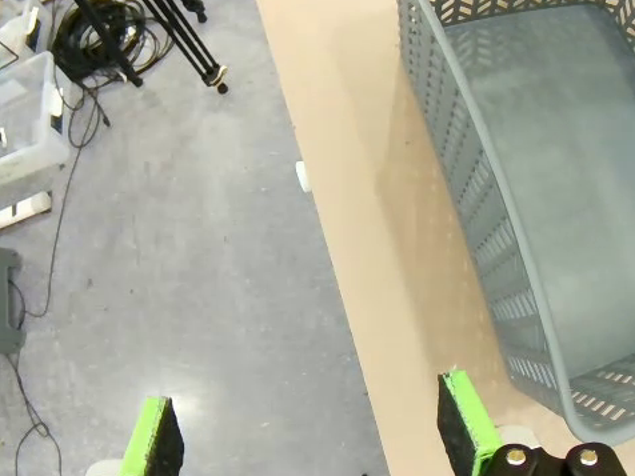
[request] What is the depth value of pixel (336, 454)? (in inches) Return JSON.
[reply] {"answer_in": 44.0}
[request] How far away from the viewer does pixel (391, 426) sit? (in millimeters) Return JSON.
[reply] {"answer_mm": 300}
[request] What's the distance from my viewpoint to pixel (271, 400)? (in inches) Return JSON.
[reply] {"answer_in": 46.0}
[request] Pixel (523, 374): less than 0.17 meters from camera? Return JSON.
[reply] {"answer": false}
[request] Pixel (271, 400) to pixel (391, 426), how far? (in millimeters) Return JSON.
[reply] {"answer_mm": 930}
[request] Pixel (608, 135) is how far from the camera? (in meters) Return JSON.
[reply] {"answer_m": 0.316}
